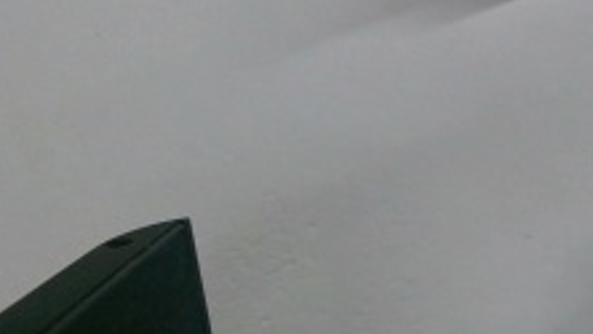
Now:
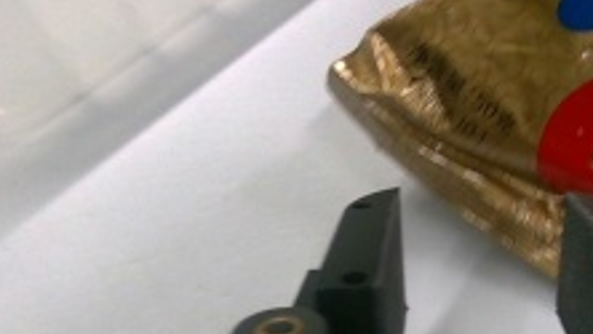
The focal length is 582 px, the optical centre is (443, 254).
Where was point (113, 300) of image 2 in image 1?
[527, 81]
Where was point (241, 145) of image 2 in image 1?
out of view
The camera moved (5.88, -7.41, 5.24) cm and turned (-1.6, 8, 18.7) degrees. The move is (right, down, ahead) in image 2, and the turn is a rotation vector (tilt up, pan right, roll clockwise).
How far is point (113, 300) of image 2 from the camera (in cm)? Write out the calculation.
In image 1: (527, 81)
Lens distortion: small
With the camera's turn undone = (527, 81) rotated by (1.6, -8, -18.7) degrees = (384, 59)
Parallax in x = 384 - 113 = 271 px
Pixels from centre = 384 - 443 = -59 px
Depth = (focal length * move right - pixels from centre * move ahead) / parallax = (582 * 5.88 - (-59) * 5.24) / 271 = (3422.16 - (-309.16)) / 271 = 3731.32 / 271 = 13.8 cm
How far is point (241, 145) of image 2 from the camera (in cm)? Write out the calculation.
In image 1: out of view, so can't triangulate
Depth by eye ≈ 16.3 cm
